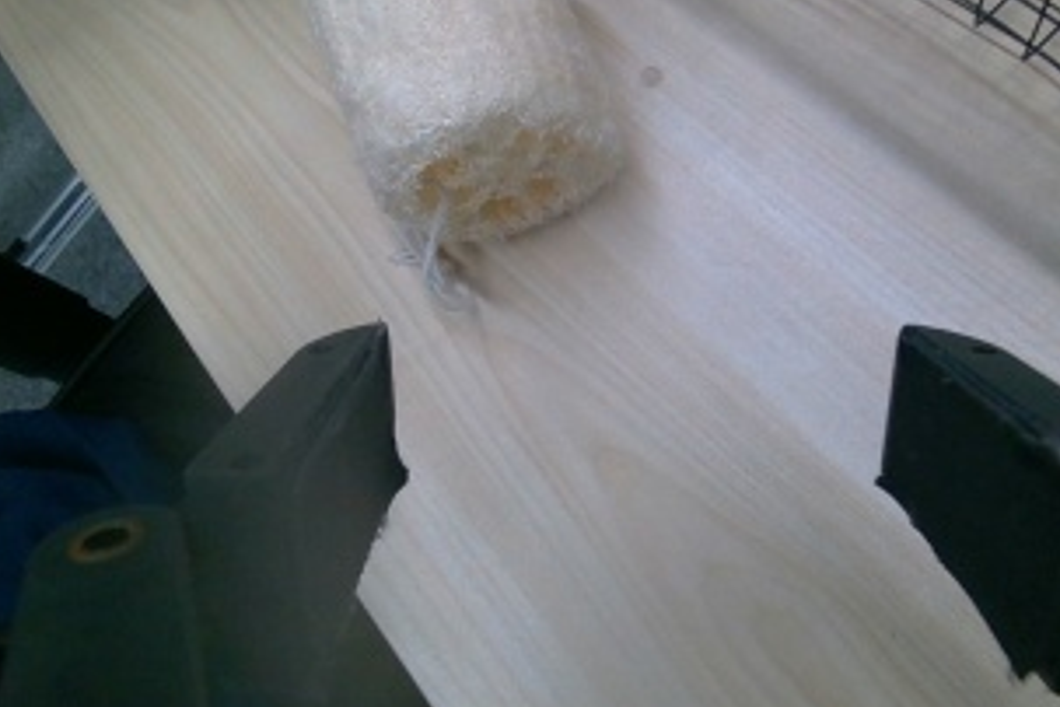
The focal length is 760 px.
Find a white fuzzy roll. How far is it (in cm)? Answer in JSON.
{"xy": [474, 96], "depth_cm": 15.0}
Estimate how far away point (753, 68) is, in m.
0.19
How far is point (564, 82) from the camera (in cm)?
15.9
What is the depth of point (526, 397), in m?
0.19
